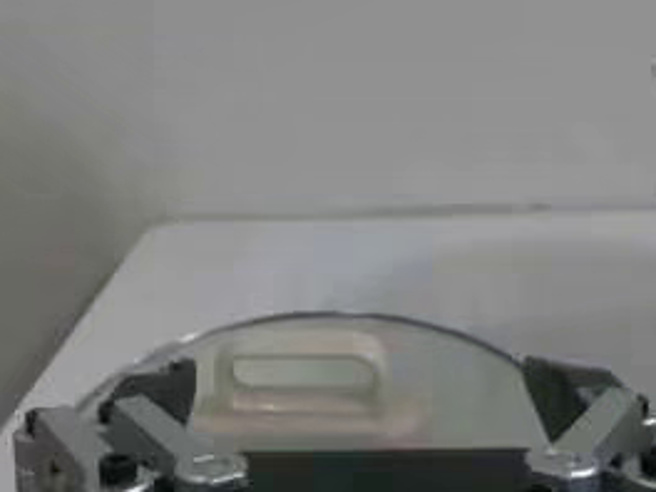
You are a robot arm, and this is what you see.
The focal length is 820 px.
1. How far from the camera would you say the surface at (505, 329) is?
21.5in
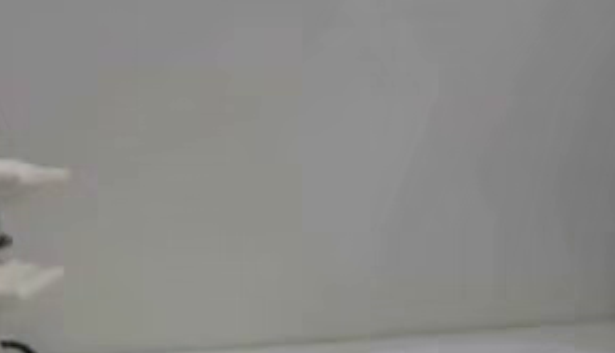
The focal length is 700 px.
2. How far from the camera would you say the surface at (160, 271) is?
27.8in
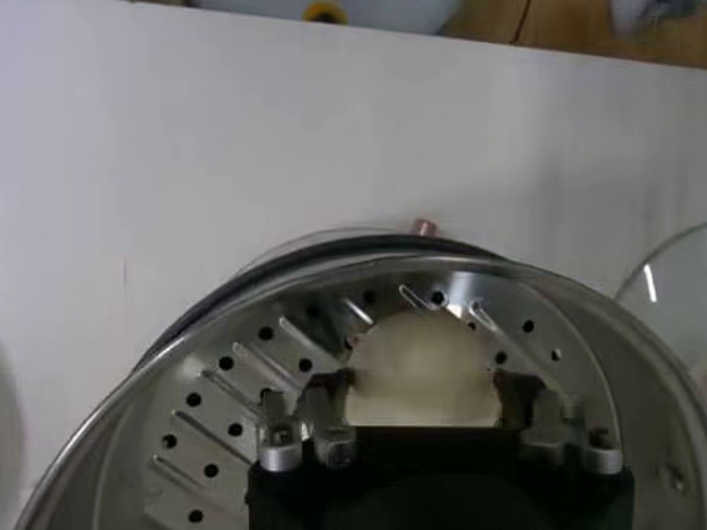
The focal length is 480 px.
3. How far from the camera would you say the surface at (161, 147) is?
14.0in
